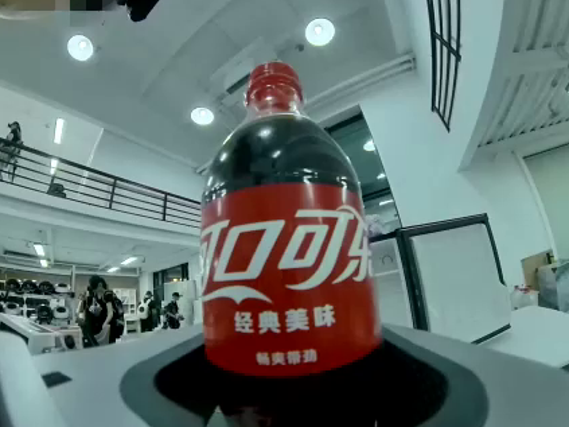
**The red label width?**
about 7 cm

